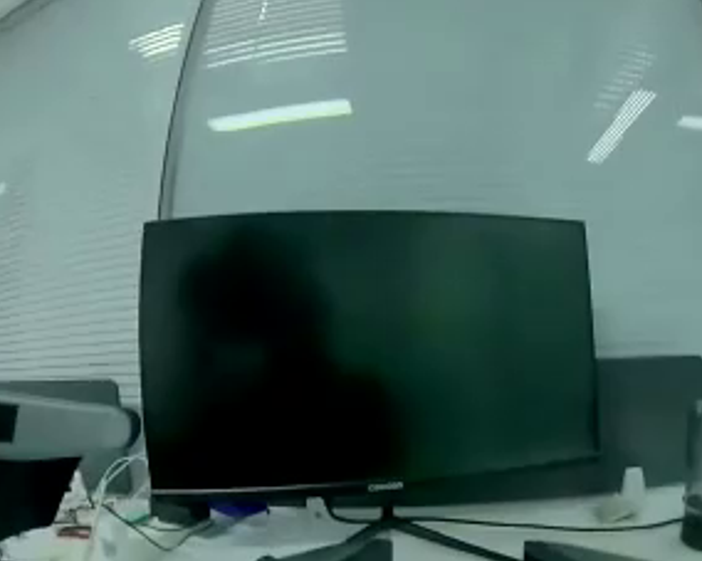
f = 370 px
* **distance camera to the point at <119, 273>:** 779mm
* **3D distance between the point at <651, 369> and the point at <156, 263>:** 749mm
* **the point at <651, 369> distance to camera:** 466mm
* **the point at <250, 154> z-depth:** 746mm
* **the point at <389, 55> depth estimate:** 720mm
* **the point at <446, 213> observed depth:** 487mm
* **camera-to-point at <275, 231> distance:** 485mm
